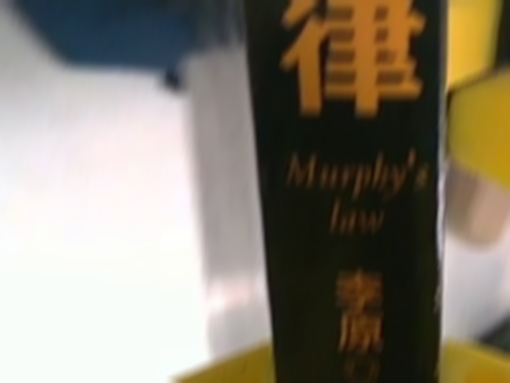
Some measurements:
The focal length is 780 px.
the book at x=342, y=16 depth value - 54 millimeters
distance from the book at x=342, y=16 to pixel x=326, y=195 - 14 millimeters
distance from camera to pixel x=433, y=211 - 59 millimeters
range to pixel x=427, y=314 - 63 millimeters
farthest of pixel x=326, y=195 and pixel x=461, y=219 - Pixel x=461, y=219
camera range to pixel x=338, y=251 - 62 millimeters
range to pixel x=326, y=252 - 63 millimeters
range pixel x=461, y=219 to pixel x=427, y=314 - 490 millimeters
